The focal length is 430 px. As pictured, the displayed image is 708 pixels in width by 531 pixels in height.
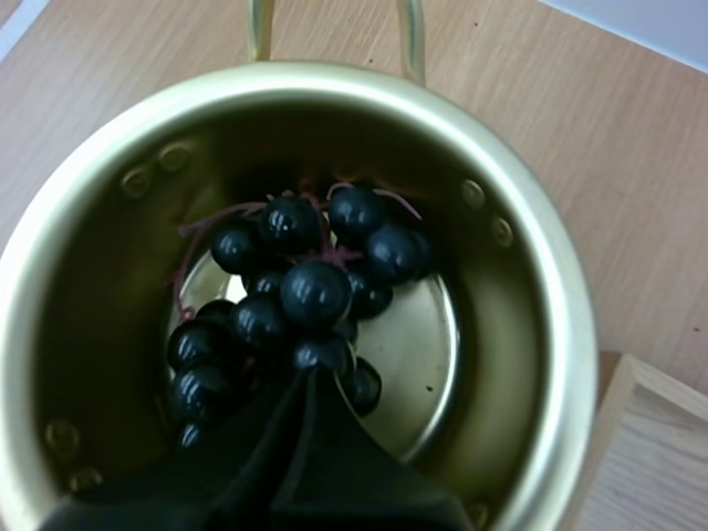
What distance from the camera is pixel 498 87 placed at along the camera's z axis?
204mm

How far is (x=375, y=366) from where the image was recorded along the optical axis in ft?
0.580

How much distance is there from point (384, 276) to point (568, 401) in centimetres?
6.7

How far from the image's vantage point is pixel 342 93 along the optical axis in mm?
128

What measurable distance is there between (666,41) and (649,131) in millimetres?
47

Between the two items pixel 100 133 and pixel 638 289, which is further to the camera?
pixel 638 289

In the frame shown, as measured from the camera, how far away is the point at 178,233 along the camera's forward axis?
0.544 feet

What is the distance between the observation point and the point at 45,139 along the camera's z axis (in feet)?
0.670

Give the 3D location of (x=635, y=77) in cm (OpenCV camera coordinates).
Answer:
(13.3, -9.2, 20.3)

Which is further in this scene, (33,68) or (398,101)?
(33,68)

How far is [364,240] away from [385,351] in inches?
2.07

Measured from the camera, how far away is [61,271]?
4.98 inches

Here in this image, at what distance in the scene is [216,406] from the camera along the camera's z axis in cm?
12.4

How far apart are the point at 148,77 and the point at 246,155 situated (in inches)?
3.94

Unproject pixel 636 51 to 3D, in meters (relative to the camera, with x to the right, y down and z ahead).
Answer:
(0.136, -0.106, 0.206)

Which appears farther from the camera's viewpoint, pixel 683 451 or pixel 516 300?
pixel 683 451

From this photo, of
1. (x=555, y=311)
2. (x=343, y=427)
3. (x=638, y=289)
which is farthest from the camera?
(x=638, y=289)

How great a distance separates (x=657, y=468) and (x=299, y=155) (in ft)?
0.587

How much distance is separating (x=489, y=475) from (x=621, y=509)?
7.7 cm

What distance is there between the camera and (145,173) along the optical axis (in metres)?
0.137

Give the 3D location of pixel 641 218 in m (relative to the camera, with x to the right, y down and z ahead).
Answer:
(0.127, -0.023, 0.189)

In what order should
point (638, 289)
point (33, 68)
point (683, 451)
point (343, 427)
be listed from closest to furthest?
point (343, 427), point (683, 451), point (638, 289), point (33, 68)

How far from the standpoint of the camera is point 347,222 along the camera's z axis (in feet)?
0.484
